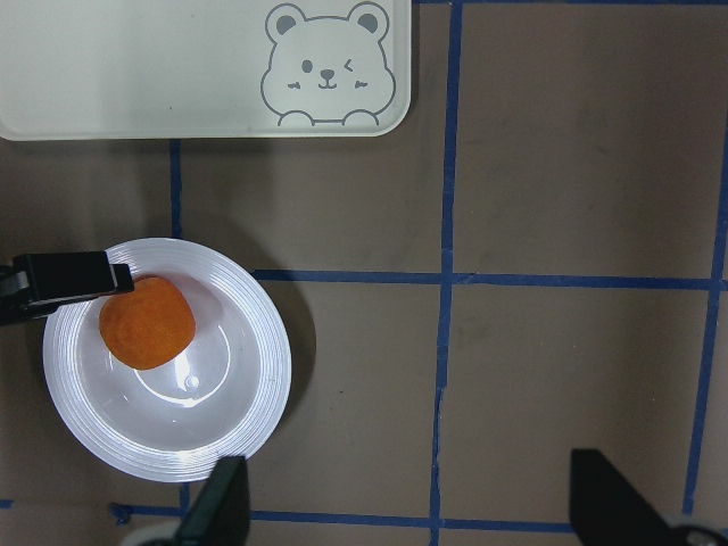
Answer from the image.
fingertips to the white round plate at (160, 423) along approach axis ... 324 mm
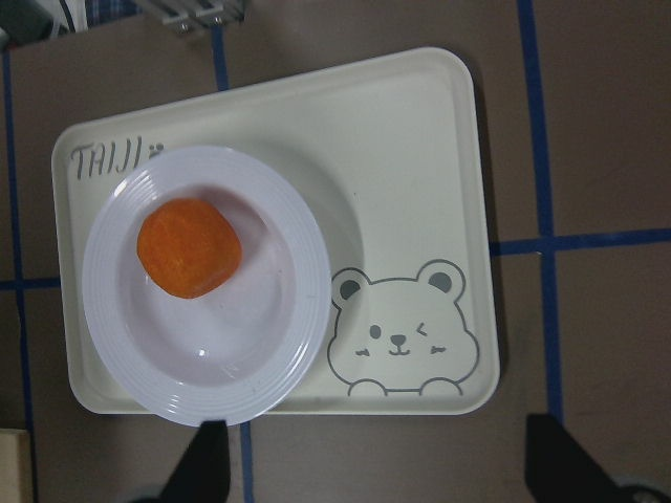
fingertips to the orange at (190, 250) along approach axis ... 198 mm
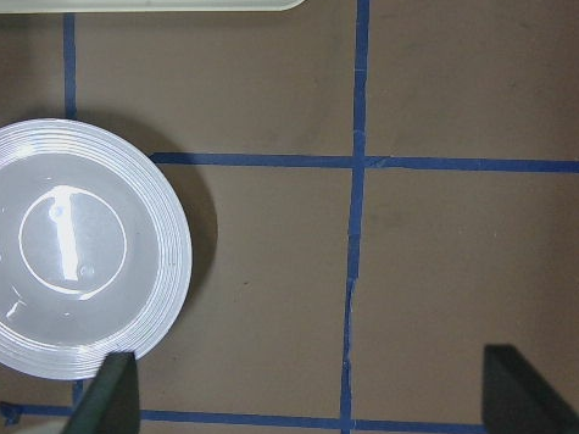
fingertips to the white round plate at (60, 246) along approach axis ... 331 mm
